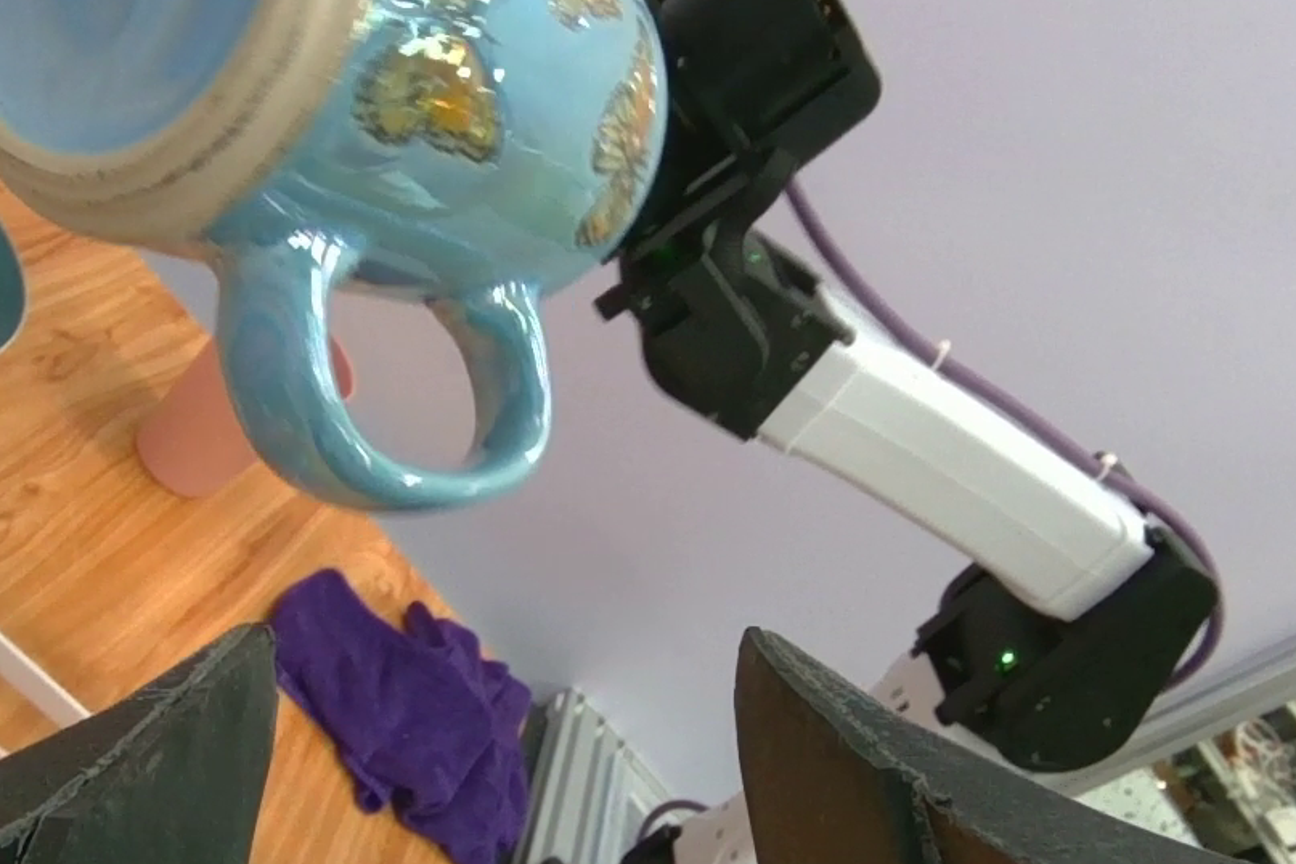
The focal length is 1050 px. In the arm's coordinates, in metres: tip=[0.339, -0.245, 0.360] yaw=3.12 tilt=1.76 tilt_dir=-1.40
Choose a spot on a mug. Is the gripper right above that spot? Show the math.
Mug: at (336, 154)
Going straight down, the gripper lands: below the image
Offset right in the image: about -0.057 m
Offset up in the image: about 0.059 m
Image right, in the arm's axes = (cos(yaw), sin(yaw)) = (cos(3.12), sin(3.12)) = (-1.000, 0.022)
Image up, in the arm's axes = (-sin(yaw), cos(yaw)) = (-0.022, -1.000)
Move = offset right * image right + offset up * image up = -0.057 * (-1.000, 0.022) + 0.059 * (-0.022, -1.000) = (0.056, -0.060) m
Goal = tip + move = (0.339, -0.245) + (0.056, -0.060) = (0.395, -0.305) m
Distance to move = sqrt(0.056^2 + (-0.060)^2) = 0.082 m
Lined up (within 0.02 m)? 0.082 >= 0.02, so no
